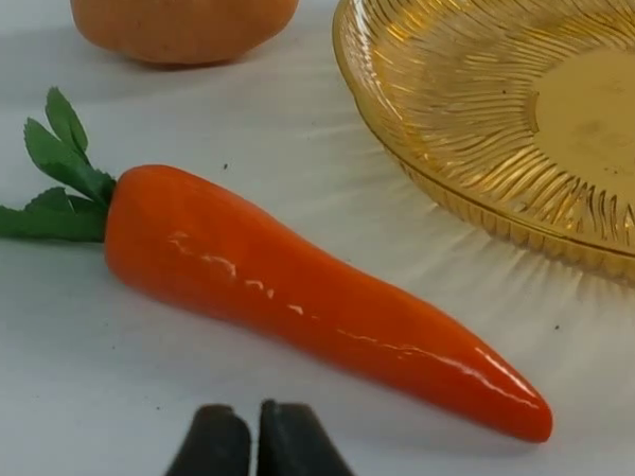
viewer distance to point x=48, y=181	346 millimeters.
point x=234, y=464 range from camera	98 millimeters.
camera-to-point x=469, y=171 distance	346 millimeters.
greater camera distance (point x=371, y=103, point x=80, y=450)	Point x=371, y=103.
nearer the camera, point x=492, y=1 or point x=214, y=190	Point x=214, y=190.
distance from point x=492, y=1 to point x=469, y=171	102 millimeters.
